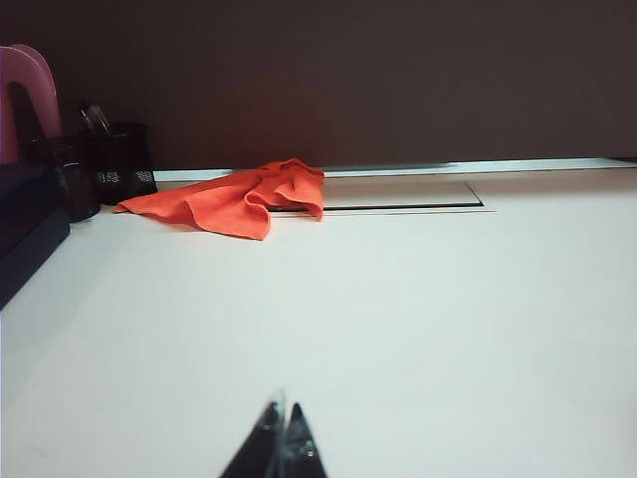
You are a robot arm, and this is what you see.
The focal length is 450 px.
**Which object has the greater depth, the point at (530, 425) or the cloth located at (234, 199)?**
cloth located at (234, 199)

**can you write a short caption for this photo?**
a mostly empty white table with a bright orange cloth near the back edge.

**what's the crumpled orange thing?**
a cloth

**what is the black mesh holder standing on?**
the white table

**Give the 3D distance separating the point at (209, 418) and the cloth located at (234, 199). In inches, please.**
13.6

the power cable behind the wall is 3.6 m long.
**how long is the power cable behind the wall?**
3.6 m

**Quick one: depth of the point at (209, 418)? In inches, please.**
11.7

